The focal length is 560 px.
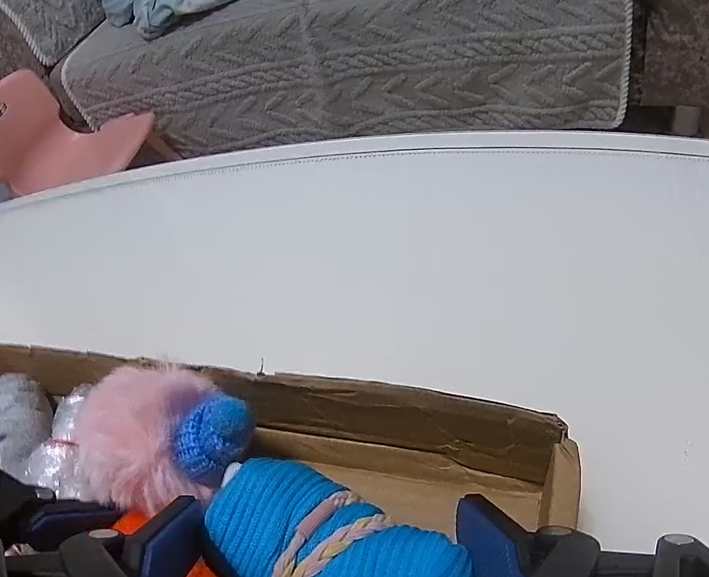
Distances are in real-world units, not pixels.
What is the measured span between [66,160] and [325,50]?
57.8cm

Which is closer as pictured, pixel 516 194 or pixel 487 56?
pixel 516 194

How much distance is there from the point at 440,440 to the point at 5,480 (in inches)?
5.94

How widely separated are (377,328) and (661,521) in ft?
0.47

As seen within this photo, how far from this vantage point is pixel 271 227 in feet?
1.04

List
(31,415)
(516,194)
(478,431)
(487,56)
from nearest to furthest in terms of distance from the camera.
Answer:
(478,431), (31,415), (516,194), (487,56)

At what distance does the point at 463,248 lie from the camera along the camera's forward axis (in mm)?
267

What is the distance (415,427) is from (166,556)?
3.76 inches

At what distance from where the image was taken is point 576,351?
0.705 feet

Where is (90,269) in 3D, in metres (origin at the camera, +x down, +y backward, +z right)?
(-0.017, -0.344, -0.175)

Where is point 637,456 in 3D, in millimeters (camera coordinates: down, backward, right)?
(57, -178, 104)

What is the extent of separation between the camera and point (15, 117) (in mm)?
985

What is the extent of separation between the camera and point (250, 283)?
0.948ft

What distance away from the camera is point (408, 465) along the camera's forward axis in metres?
0.19

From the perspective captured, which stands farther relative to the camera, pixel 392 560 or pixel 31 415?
pixel 31 415

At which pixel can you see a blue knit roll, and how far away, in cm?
(335, 555), 11.4 cm

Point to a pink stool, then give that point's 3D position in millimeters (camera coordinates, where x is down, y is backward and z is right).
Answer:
[47,133], at (-368, -1074, -666)

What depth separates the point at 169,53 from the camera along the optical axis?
3.277 feet

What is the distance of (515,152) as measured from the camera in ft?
1.01

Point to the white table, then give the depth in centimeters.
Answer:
(409, 270), 26.6 centimeters

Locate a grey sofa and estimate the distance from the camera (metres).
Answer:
(372,27), 0.910 metres
